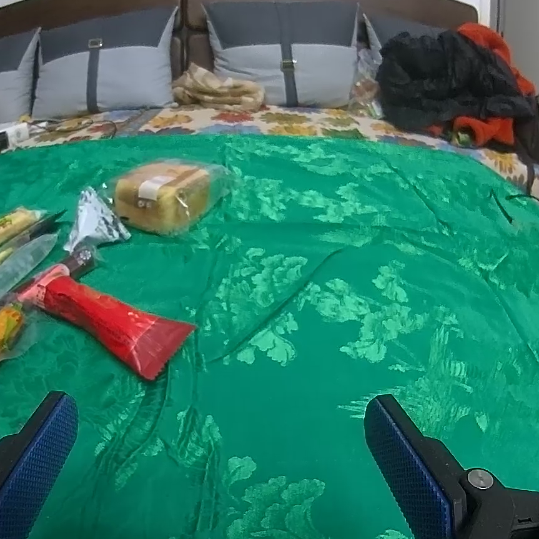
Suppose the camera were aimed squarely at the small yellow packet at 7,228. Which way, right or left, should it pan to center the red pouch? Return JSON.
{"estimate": "right"}
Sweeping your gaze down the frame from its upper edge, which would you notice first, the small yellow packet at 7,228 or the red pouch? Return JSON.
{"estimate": "the small yellow packet"}
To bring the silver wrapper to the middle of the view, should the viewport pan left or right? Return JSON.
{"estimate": "left"}
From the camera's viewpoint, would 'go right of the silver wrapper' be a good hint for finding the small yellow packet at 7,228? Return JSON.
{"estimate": "no"}
